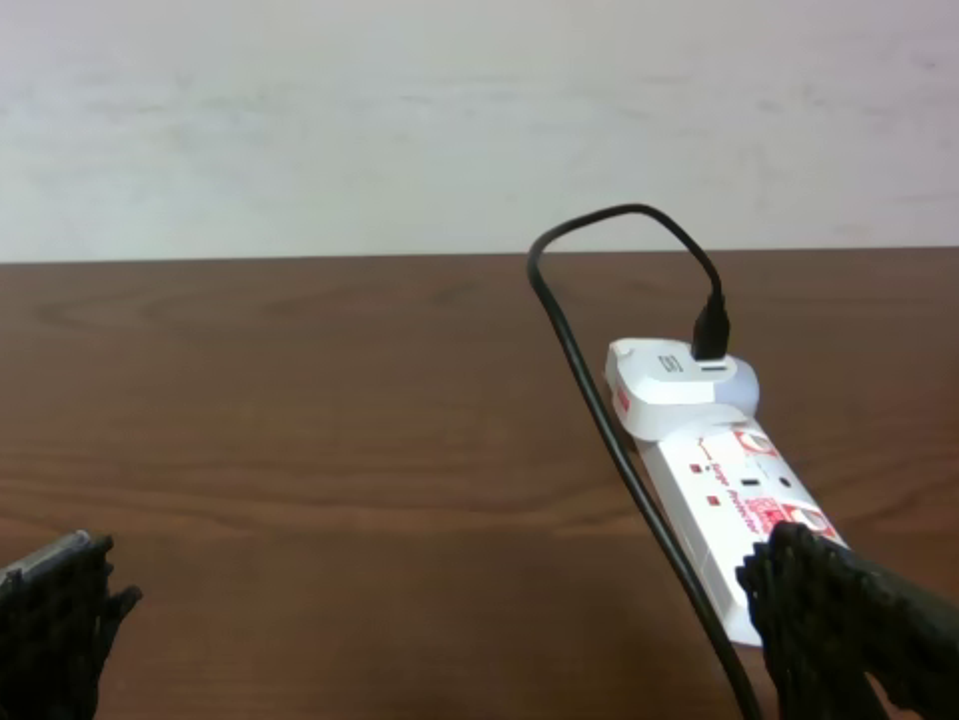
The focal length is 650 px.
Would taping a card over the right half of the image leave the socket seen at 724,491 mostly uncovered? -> no
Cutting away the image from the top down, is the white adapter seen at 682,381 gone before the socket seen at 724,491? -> yes
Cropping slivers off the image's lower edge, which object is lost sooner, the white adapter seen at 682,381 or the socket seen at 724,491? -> the socket
